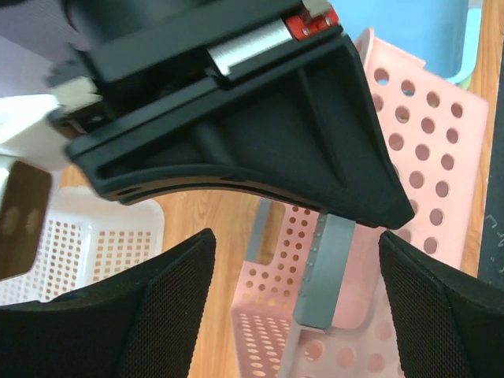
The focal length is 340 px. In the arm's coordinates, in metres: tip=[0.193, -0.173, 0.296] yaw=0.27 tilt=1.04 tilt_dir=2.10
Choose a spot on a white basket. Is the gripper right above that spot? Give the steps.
White basket: at (102, 236)
Spot straight below the gripper: (390, 234)
Offset right in the picture ≈ -0.372 m
Offset up in the picture ≈ -0.012 m
Picture right, in the arm's axes = (cos(yaw), sin(yaw)) = (cos(0.27), sin(0.27)) = (0.964, 0.267)
Picture up, in the arm's axes = (-sin(yaw), cos(yaw)) = (-0.267, 0.964)
Move = offset right × picture right + offset up × picture up = -0.372 × (0.964, 0.267) + (-0.012) × (-0.267, 0.964) = (-0.355, -0.111) m
New position = tip + move = (0.193, -0.173) + (-0.355, -0.111) = (-0.162, -0.284) m
Length of the move = √((-0.355)² + (-0.111)²) = 0.372 m
Lined up (within 0.02 m)? 0.372 ≥ 0.02, so no
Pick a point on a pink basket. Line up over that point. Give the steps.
Pink basket: at (431, 113)
Spot straight below the gripper: (390, 234)
Offset right in the picture ≈ 0.056 m
Offset up in the picture ≈ 0.059 m
Picture right, in the arm's axes = (cos(yaw), sin(yaw)) = (cos(0.27), sin(0.27)) = (0.964, 0.267)
Picture up, in the arm's axes = (-sin(yaw), cos(yaw)) = (-0.267, 0.964)
Move = offset right × picture right + offset up × picture up = 0.056 × (0.964, 0.267) + 0.059 × (-0.267, 0.964) = (0.038, 0.072) m
New position = tip + move = (0.193, -0.173) + (0.038, 0.072) = (0.231, -0.101) m
Length of the move = √(0.038² + 0.072²) = 0.081 m
Lined up before moving (within 0.02 m)? 0.081 ≥ 0.02, so no
